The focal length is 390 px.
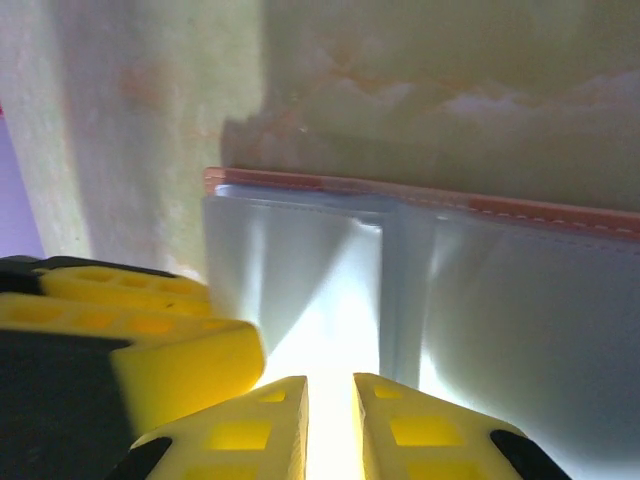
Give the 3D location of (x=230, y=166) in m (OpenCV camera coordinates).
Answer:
(-0.034, -0.027, 0.142)

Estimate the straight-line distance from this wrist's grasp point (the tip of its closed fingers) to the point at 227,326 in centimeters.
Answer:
3.1

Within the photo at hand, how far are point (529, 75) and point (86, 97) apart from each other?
9.67 inches

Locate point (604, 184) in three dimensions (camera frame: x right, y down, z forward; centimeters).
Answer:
(4.8, -0.9, 6.5)

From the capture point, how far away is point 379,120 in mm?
93

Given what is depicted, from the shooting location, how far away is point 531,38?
2.63 inches

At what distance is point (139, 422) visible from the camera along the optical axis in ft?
0.259

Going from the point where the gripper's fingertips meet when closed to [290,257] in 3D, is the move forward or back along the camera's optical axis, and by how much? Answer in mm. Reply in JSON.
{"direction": "forward", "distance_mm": 21}

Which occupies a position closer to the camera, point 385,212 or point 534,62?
point 534,62

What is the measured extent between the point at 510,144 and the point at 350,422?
88 millimetres

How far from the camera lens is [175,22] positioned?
14.3cm

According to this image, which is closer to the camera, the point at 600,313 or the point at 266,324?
the point at 600,313

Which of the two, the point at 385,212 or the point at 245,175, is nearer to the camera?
the point at 385,212

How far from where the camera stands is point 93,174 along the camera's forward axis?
25.6 cm

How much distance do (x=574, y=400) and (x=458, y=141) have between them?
0.056 m

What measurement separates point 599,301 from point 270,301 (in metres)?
0.088

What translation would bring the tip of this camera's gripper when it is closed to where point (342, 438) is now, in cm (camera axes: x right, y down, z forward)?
(0.4, 2.4, 2.6)

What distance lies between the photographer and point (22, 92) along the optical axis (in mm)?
336

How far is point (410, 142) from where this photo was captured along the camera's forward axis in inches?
3.48

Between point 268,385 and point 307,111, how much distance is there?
0.236ft

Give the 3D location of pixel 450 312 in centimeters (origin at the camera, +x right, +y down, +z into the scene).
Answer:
(2.9, 1.6, 8.8)

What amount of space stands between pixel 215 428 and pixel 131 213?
0.188 meters

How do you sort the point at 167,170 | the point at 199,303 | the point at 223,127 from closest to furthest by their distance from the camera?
the point at 199,303 < the point at 223,127 < the point at 167,170

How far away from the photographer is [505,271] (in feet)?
0.258

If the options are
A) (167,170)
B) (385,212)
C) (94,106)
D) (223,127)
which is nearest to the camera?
(385,212)

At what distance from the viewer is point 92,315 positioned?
0.299 feet

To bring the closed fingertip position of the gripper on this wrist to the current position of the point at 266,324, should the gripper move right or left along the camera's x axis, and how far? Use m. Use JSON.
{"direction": "left", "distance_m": 0.020}
